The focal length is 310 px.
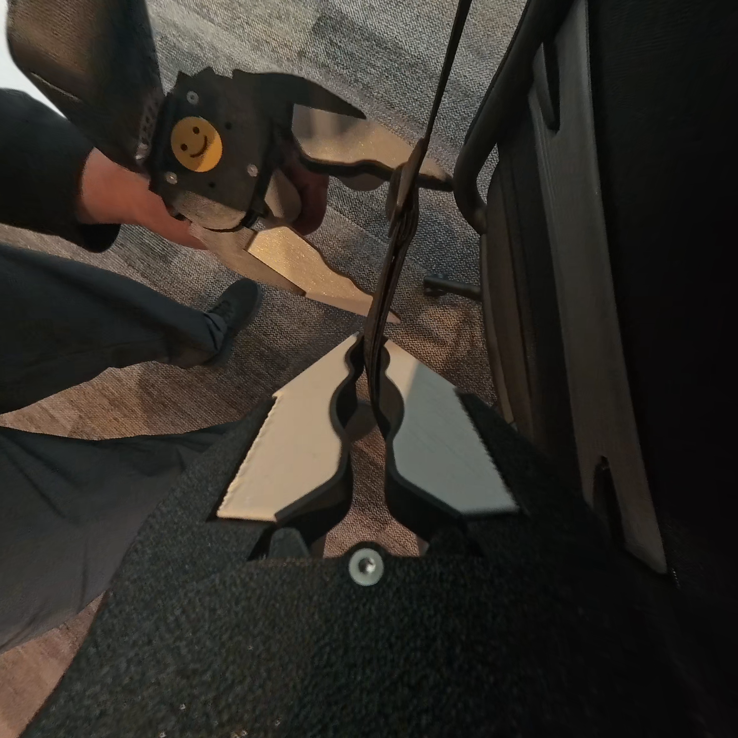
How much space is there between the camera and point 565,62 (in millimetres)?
235

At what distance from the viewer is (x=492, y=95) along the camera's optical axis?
30.8 centimetres

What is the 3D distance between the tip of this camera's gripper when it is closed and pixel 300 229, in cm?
12.2

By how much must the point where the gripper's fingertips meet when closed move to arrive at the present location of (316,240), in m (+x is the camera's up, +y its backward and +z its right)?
(0.352, -0.732, -0.148)

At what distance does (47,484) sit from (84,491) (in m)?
0.032

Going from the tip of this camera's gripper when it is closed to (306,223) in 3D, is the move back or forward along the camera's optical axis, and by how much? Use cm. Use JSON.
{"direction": "forward", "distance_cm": 7.0}

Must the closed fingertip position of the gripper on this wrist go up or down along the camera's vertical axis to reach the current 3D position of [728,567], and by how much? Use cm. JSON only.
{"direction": "down", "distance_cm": 11.9}

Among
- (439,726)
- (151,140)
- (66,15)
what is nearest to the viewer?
(439,726)

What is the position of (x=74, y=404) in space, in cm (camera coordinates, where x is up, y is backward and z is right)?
(-12.1, -104.3, -99.1)

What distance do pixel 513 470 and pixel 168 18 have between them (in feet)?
5.141

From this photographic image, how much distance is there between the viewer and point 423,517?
0.225ft

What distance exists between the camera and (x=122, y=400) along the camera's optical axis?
1.009m

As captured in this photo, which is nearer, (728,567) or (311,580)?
(311,580)

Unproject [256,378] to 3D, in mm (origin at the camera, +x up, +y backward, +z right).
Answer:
(-27, -924, -337)

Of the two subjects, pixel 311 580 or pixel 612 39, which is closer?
pixel 311 580

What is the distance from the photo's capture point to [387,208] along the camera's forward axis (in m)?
0.130

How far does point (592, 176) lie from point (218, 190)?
24.8cm

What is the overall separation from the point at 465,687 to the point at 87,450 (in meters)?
0.467

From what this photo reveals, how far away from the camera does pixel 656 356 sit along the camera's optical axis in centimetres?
18.9

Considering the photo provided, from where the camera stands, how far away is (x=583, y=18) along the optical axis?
210mm

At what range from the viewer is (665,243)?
0.173 metres

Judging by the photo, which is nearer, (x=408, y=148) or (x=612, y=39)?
(x=408, y=148)

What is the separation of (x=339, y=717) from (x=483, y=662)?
20mm

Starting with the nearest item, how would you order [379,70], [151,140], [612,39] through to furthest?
1. [151,140]
2. [612,39]
3. [379,70]

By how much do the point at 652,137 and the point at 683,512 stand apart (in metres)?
0.218

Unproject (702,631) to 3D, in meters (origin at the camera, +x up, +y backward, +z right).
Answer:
(-0.152, -0.179, 0.192)

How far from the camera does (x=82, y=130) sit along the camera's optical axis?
0.397 feet
